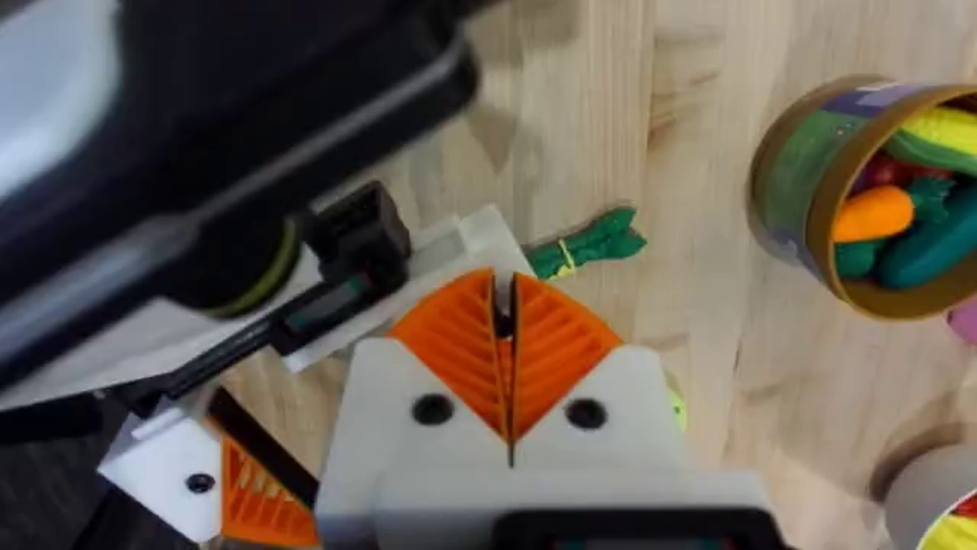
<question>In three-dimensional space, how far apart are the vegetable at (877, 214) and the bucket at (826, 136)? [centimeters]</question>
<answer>5.3 centimetres</answer>
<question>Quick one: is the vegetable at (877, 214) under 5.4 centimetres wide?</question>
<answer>Yes</answer>
